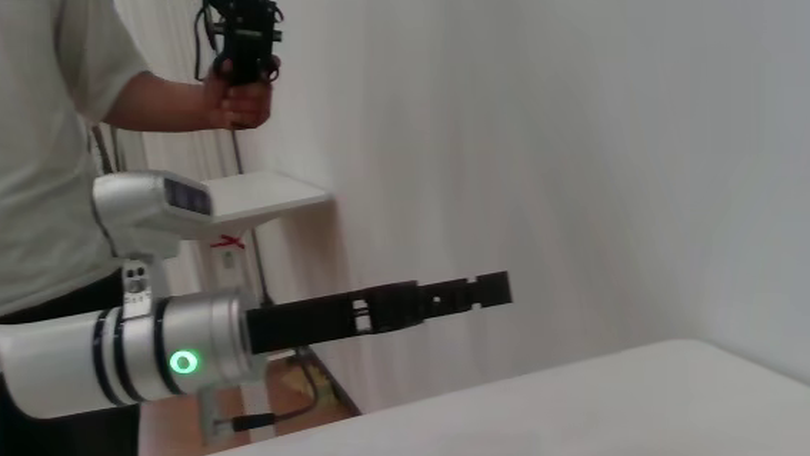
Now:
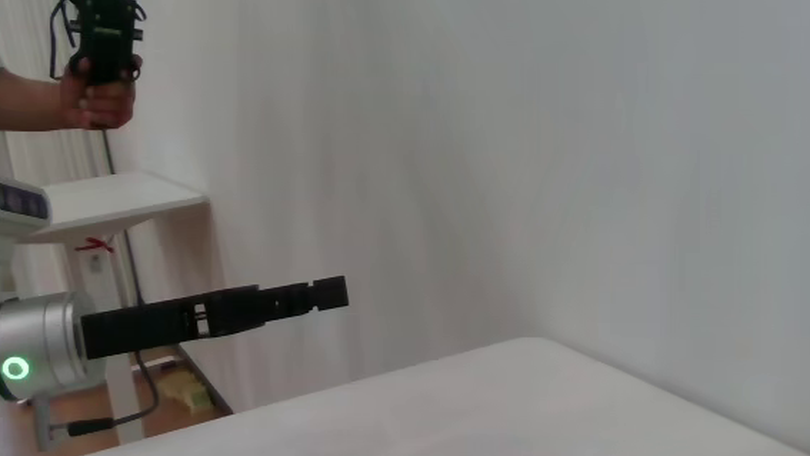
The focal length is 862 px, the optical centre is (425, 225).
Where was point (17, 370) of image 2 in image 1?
[185, 365]
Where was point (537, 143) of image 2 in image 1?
[695, 134]
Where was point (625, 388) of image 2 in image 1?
[797, 397]
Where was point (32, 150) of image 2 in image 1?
[166, 151]
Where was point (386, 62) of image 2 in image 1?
[524, 54]
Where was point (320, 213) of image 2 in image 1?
[450, 210]
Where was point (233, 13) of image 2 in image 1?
[363, 12]
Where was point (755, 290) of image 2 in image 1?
out of view
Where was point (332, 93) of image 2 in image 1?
[464, 88]
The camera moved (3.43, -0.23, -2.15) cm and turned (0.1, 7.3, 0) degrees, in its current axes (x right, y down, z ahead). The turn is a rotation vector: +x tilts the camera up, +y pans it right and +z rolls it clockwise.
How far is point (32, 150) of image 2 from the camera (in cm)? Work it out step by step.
Match in image 1: (166, 151)
Lens distortion: small
Corrected for the turn = (166, 151) rotated by (-0.1, -7.3, 0) degrees = (41, 149)
Parallax in x = 41 − 32 = 9 px, too small to triangulate
Estimated depth ≈ 294.3 cm
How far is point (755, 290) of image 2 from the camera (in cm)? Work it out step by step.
Match in image 1: out of view, so can't triangulate
Estimated depth ≈ 64.0 cm
